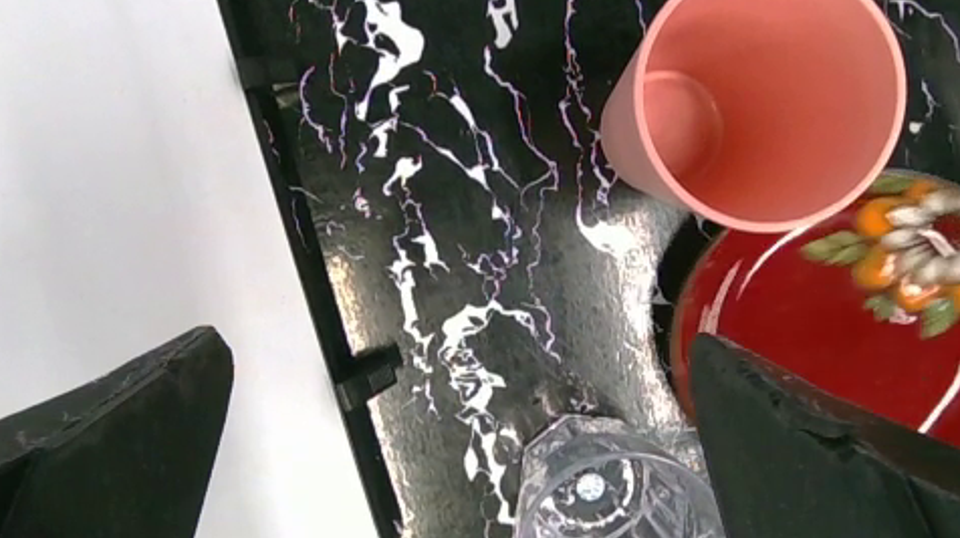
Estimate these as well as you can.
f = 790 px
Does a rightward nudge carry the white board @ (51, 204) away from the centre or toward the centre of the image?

Toward the centre

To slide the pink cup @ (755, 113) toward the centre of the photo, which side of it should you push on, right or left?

Right

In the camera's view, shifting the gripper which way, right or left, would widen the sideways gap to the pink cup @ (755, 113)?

Left

